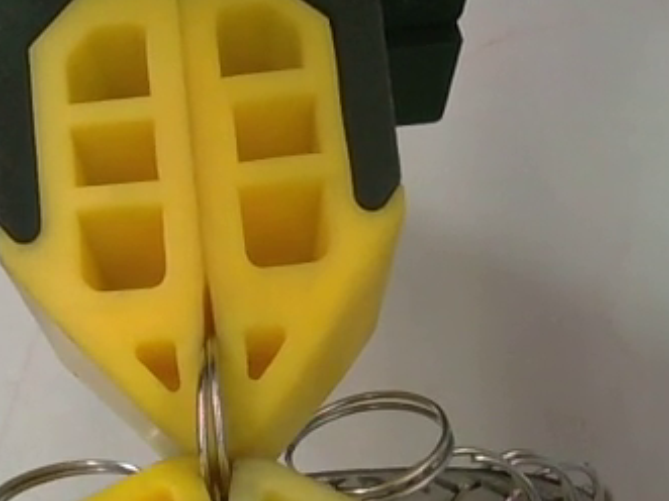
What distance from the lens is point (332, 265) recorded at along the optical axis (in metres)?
0.096

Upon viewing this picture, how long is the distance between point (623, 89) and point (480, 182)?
0.383 ft

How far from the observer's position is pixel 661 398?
34.7 centimetres

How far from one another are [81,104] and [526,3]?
0.444 m

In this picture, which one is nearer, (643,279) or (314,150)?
(314,150)

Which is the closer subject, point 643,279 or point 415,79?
point 415,79

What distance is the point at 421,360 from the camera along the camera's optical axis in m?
0.339

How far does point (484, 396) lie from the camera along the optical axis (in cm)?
33.4

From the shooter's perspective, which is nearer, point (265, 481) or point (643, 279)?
point (265, 481)

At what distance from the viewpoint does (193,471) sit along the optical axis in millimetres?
86

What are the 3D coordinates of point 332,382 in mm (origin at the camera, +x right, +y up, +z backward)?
(-1, -17, -104)

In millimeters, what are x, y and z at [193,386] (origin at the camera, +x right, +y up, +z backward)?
(-16, -16, -91)

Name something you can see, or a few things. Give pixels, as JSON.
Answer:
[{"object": "thin keyring", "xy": [209, 431]}]

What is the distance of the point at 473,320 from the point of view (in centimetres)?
35.5

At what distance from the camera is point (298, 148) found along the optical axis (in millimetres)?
104

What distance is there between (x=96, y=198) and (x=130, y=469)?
21.6cm

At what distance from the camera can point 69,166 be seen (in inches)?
3.70
